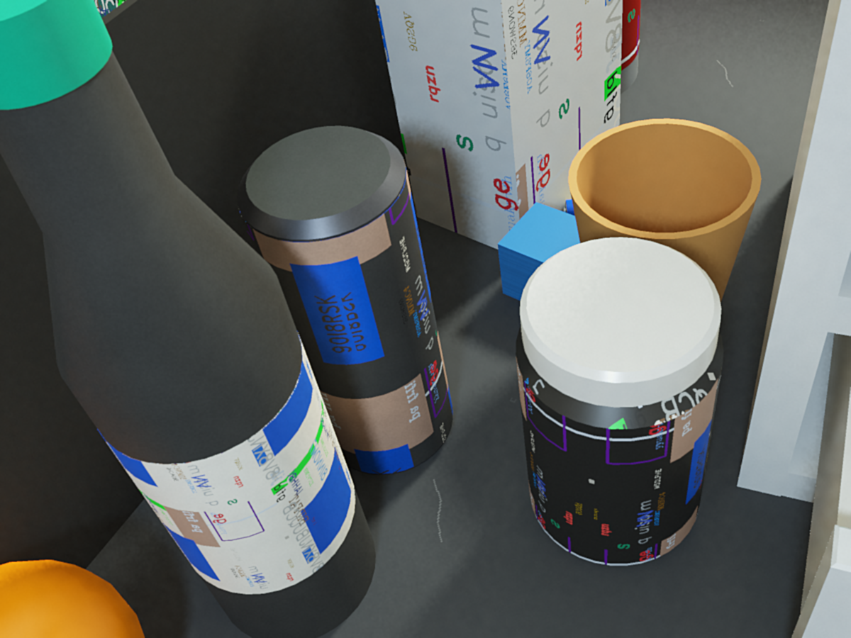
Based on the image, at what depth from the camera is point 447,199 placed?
1.424ft

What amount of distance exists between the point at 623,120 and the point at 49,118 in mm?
369

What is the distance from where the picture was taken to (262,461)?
24.5 centimetres

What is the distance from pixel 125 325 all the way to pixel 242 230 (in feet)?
0.56

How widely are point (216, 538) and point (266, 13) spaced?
19.8 cm

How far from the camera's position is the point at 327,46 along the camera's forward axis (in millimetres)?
385

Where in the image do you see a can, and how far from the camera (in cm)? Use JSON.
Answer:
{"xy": [354, 289], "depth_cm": 28.0}

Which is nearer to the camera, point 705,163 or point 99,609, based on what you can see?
point 99,609

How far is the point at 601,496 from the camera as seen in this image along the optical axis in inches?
11.16

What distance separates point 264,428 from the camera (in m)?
0.24

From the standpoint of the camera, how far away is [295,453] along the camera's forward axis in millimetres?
254

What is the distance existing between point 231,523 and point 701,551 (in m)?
0.17

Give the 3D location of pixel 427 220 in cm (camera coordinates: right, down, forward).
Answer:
(0.1, -4.9, 45.6)

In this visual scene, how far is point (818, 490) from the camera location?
30.5cm

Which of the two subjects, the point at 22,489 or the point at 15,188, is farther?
the point at 22,489

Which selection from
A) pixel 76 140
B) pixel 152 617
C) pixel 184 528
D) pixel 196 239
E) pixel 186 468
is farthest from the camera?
pixel 152 617

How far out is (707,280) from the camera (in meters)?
0.26

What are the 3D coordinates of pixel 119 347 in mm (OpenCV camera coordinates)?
(-70, 7, 209)
